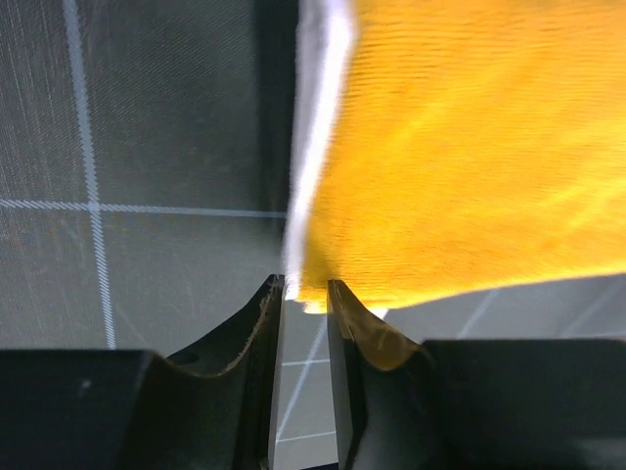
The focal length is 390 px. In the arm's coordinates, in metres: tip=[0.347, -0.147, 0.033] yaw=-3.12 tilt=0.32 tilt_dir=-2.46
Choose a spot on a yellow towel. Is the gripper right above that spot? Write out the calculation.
Yellow towel: pixel (460, 156)
Spot straight below the gripper: (299, 266)
Offset right in the image ≈ 0.061 m
Offset up in the image ≈ 0.043 m
Image right, in the arm's axes = (cos(yaw), sin(yaw)) = (cos(-3.12), sin(-3.12)) = (-1.000, -0.022)
Image up, in the arm's axes = (-sin(yaw), cos(yaw)) = (0.022, -1.000)
Move = offset right · image right + offset up · image up = 0.061 · (-1.000, -0.022) + 0.043 · (0.022, -1.000) = (-0.060, -0.044) m
Target = tip + move = (0.347, -0.147) + (-0.060, -0.044) = (0.287, -0.191) m
Distance to move = √((-0.060)² + (-0.044)²) = 0.074 m
Lined up (within 0.02 m)? 0.074 ≥ 0.02, so no
